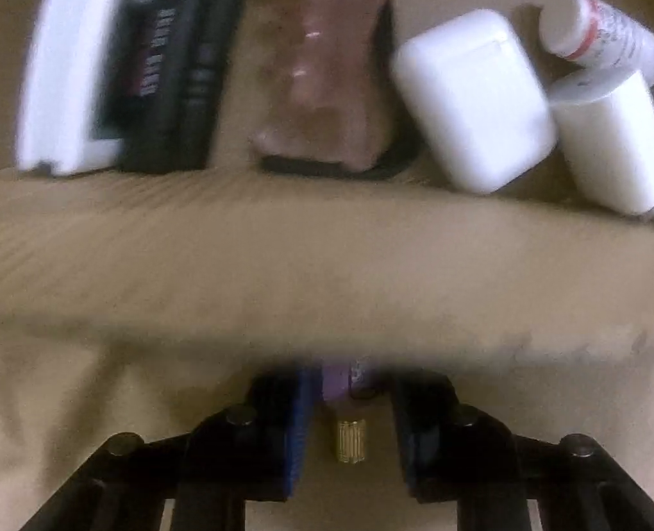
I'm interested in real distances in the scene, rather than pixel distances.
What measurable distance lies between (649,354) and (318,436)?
13.9 cm

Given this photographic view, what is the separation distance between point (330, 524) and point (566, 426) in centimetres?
9.2

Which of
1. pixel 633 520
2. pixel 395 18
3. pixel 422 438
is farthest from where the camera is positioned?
pixel 395 18

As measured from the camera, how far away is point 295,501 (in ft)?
0.366

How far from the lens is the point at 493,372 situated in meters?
0.116

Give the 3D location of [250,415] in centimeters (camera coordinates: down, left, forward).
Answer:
(3.3, 1.7, 8.0)

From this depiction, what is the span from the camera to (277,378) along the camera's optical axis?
0.096m

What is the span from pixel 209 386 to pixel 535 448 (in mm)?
87

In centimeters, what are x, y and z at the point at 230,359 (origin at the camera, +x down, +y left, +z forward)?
(2.7, 2.8, 10.9)

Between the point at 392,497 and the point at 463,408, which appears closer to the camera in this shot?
the point at 463,408

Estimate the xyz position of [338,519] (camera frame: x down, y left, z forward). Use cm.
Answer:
(8.5, -0.3, 11.2)

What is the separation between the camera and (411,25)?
0.322 feet

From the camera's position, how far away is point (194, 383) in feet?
0.356

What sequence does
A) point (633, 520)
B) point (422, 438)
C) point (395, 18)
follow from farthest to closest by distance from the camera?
point (395, 18) > point (422, 438) > point (633, 520)

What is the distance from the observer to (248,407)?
83 millimetres

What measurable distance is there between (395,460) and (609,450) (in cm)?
9.9

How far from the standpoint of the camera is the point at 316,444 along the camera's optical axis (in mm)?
111

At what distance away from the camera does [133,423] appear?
10.7 centimetres

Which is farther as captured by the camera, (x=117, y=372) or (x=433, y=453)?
(x=117, y=372)

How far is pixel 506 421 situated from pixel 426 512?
42 mm

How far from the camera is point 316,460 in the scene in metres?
0.111

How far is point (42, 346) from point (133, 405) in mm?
37

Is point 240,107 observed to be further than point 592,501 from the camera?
Yes
